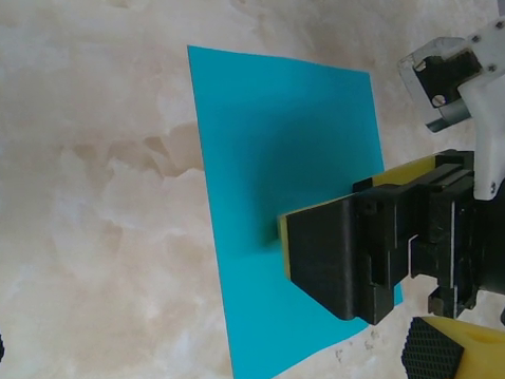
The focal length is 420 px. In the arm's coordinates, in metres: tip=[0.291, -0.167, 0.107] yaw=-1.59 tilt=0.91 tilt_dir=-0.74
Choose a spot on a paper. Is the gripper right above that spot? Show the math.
Paper: at (288, 134)
Where the gripper would land: (49, 300)
Gap right in the image ≈ 0.146 m
Gap up in the image ≈ 0.097 m
Image right, in the arm's axes = (cos(yaw), sin(yaw)) = (cos(-1.59), sin(-1.59)) = (-0.019, -1.000)
Image up, in the arm's axes = (-sin(yaw), cos(yaw)) = (1.000, -0.019)
Move = gap right × image right + gap up × image up = 0.146 × (-0.019, -1.000) + 0.097 × (1.000, -0.019) = (0.094, -0.148) m
Goal = tip + move = (0.291, -0.167) + (0.094, -0.148) = (0.385, -0.315) m
Length of the move = √(0.094² + (-0.148)²) = 0.175 m
Lined up (within 0.02 m)? 0.175 ≥ 0.02, so no
